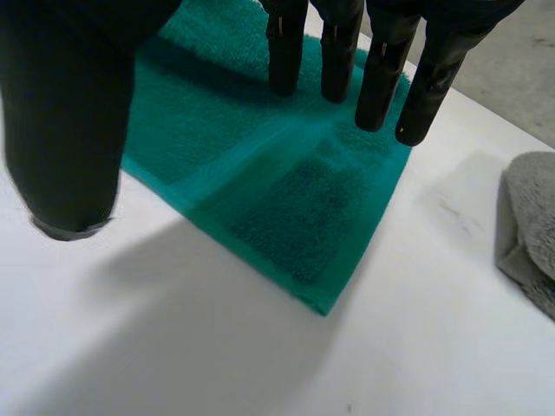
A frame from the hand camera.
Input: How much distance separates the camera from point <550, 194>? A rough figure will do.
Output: 25 centimeters
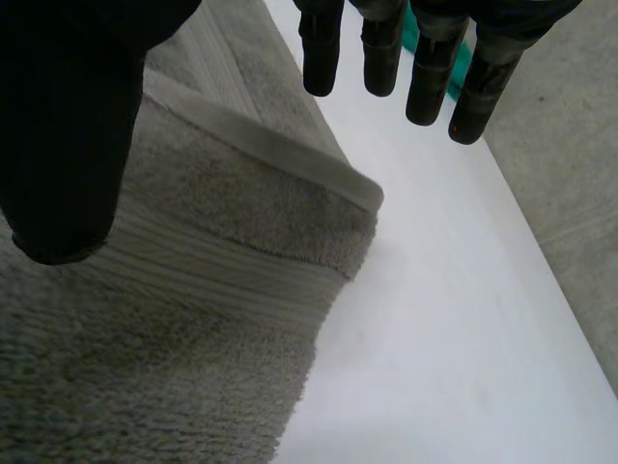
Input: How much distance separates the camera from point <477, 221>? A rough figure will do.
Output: 41 centimeters
